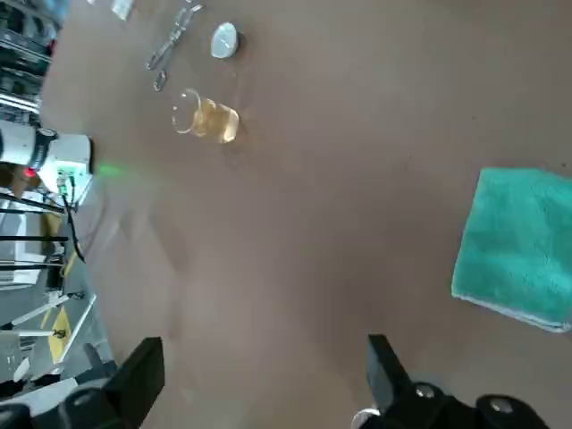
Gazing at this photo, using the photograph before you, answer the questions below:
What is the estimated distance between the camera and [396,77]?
1.524ft

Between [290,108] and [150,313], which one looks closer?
[290,108]

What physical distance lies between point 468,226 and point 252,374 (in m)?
0.41

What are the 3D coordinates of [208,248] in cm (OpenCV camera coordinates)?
(-15.4, 6.4, 67.9)

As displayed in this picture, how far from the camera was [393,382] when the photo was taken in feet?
0.44

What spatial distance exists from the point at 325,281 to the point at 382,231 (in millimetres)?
112

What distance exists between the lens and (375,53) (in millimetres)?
487

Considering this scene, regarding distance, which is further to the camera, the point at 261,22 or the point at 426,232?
the point at 261,22

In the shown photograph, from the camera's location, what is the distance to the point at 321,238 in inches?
20.41

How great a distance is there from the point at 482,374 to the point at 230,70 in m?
0.65

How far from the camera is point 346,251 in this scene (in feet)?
1.60

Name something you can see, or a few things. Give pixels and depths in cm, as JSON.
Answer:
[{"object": "folded green cloth", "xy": [523, 246], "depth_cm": 34.7}]

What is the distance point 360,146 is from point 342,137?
3.5cm

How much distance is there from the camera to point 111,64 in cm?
104.4

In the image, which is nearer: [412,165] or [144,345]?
[144,345]

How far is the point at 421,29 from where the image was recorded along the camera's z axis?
0.45 m

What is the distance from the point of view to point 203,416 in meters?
0.65

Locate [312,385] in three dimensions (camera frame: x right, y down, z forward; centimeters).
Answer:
(3.7, 24.8, 50.5)
